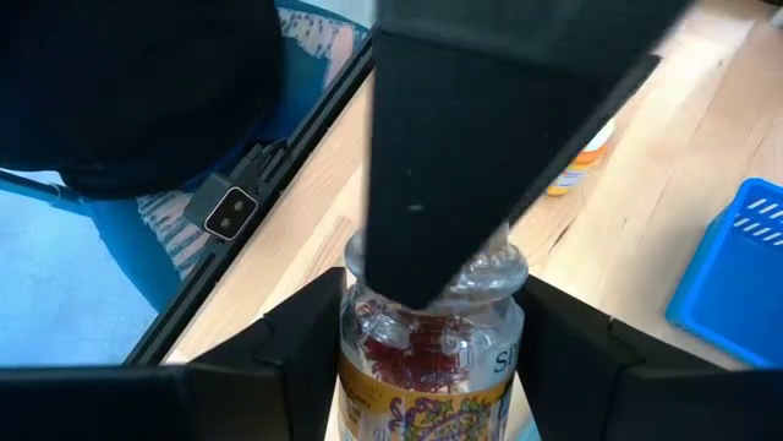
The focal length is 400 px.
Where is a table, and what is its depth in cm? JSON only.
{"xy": [662, 159], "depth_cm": 33.4}
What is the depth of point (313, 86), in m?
0.627
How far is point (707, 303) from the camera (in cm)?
29.4
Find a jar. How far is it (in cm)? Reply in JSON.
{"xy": [431, 355], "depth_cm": 7.4}
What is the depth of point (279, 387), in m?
0.058
